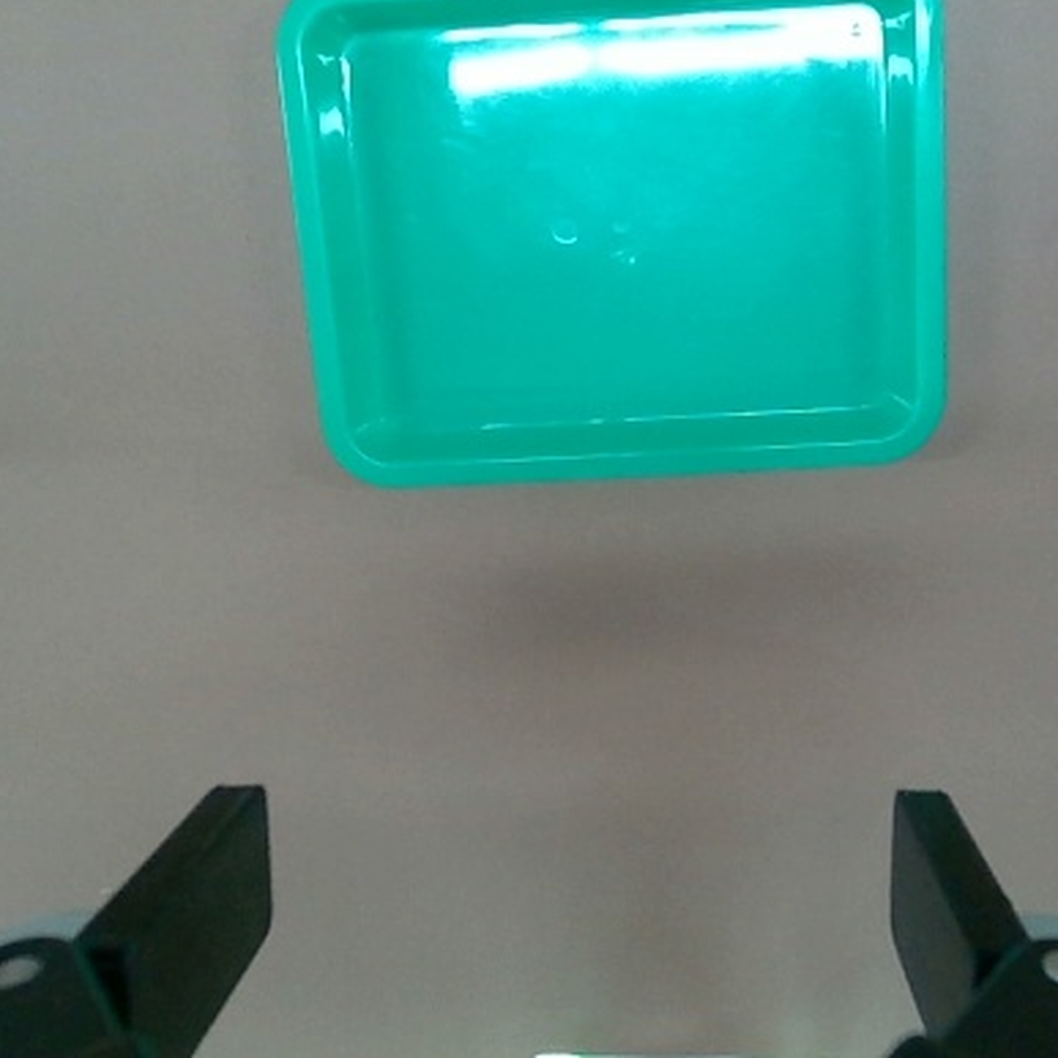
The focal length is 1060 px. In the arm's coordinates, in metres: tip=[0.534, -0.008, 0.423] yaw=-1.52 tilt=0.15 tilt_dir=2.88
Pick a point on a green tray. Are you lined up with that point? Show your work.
Green tray: at (621, 198)
Where the gripper would land: (666, 350)
Error right in the image ≈ -0.022 m
Error up in the image ≈ 0.082 m
Image right, in the arm's axes = (cos(yaw), sin(yaw)) = (cos(-1.52), sin(-1.52)) = (0.051, -0.999)
Image up, in the arm's axes = (-sin(yaw), cos(yaw)) = (0.999, 0.051)
Move = error right · image right + error up · image up = -0.022 · (0.051, -0.999) + 0.082 · (0.999, 0.051) = (0.081, 0.026) m
New position = tip + move = (0.534, -0.008) + (0.081, 0.026) = (0.615, 0.018) m
Length of the move = √(0.081² + 0.026²) = 0.085 m
Lined up (within 0.02 m)? 0.085 ≥ 0.02, so no
